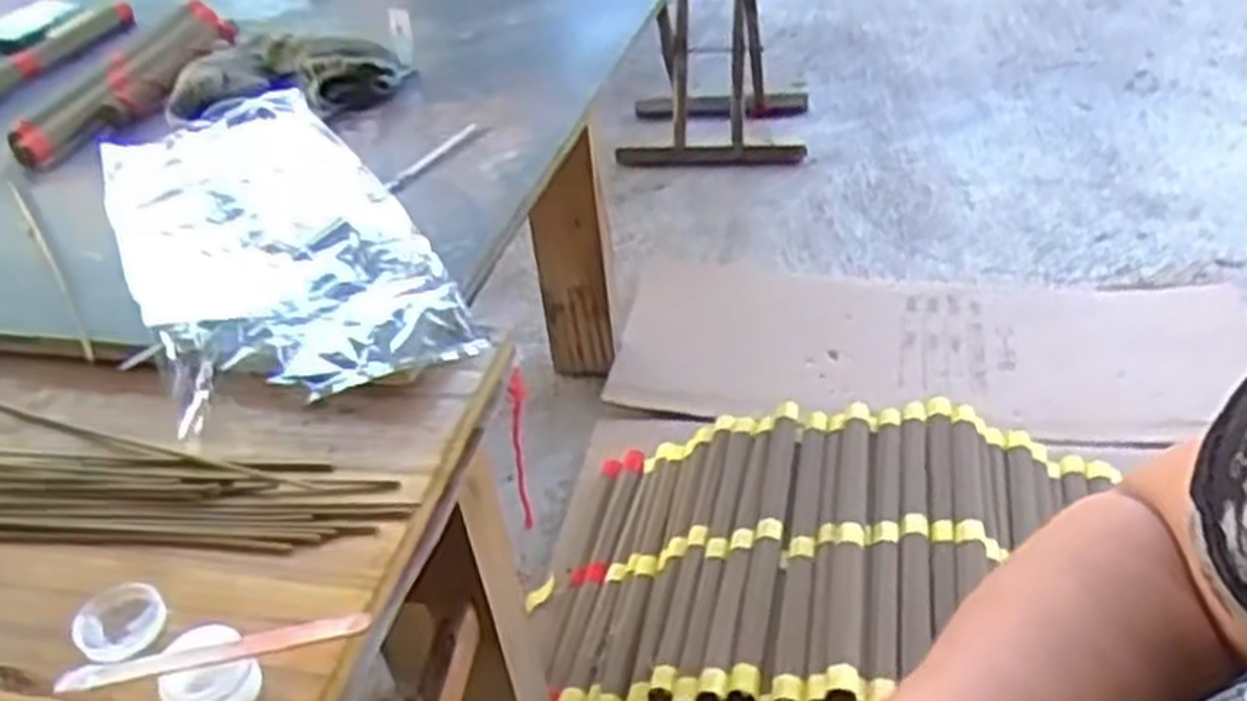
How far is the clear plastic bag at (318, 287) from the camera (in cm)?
71.1
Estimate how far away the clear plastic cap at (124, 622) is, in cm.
47.3
